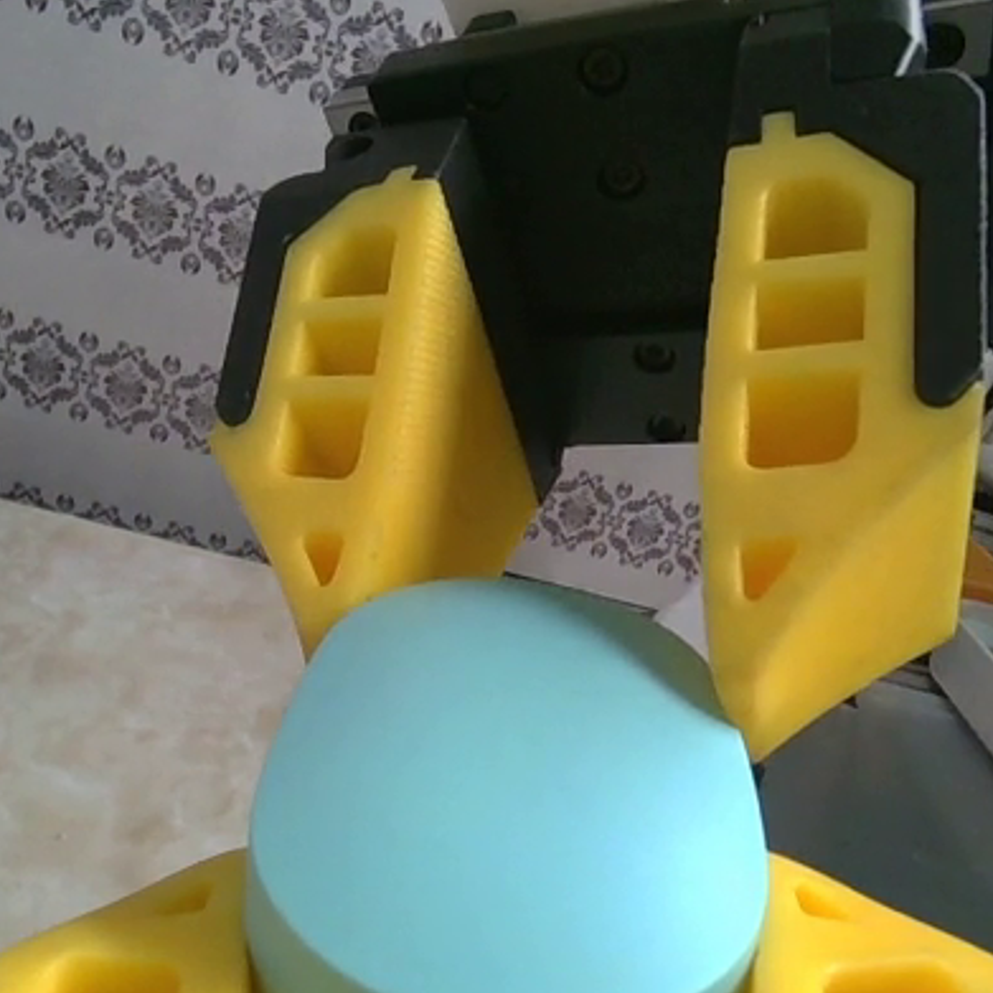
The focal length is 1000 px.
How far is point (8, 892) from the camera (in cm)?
43.5
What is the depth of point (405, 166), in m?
0.130
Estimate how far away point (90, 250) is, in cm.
68.7
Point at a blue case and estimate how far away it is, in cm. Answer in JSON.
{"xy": [501, 852], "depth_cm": 6.8}
